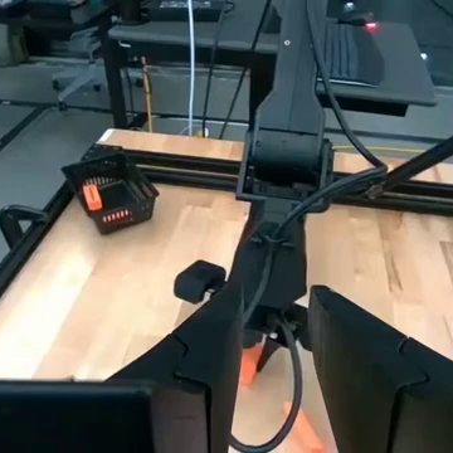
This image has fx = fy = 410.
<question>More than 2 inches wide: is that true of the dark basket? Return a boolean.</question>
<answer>True</answer>
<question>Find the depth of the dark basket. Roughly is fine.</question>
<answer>28 inches</answer>
